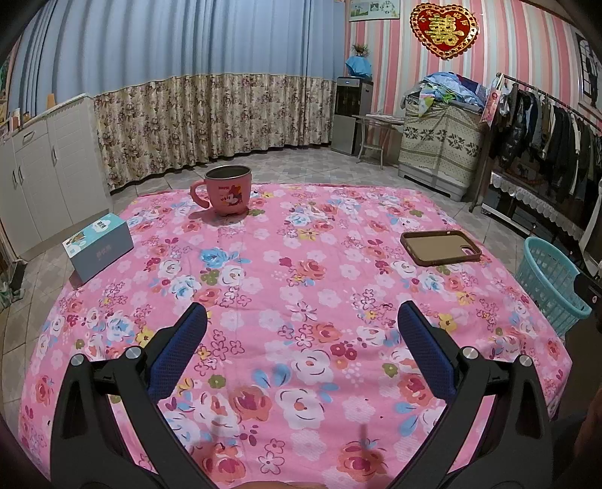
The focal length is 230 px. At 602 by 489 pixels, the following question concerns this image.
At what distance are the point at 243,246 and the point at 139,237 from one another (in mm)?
188

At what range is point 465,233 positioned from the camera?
0.38 meters

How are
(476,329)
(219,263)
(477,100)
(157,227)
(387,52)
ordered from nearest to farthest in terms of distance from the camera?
1. (476,329)
2. (219,263)
3. (157,227)
4. (477,100)
5. (387,52)

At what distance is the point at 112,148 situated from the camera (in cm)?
142.0

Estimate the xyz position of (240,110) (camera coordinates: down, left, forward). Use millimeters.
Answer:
(-1391, 649, 2170)

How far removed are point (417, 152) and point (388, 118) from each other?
0.60 meters

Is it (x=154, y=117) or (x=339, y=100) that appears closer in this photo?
(x=154, y=117)

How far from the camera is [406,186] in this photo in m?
2.01

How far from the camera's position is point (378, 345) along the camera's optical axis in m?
0.20

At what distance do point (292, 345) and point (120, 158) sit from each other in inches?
88.46

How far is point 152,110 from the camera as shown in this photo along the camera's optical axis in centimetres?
154.0

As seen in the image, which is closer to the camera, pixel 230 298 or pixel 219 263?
pixel 230 298

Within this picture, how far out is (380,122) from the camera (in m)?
2.36

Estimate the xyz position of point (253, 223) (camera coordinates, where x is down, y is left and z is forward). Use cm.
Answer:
(-2.6, 7.7, 36.9)

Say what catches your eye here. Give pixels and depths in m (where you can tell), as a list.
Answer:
- pink floral tablecloth (301, 263): 0.298 m
- brown phone case (440, 247): 0.334 m
- light blue box (99, 246)
- pink mug (226, 190): 0.350 m

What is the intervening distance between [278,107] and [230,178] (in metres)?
2.56

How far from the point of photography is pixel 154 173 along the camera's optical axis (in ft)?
6.40

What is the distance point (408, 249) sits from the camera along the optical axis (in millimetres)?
324
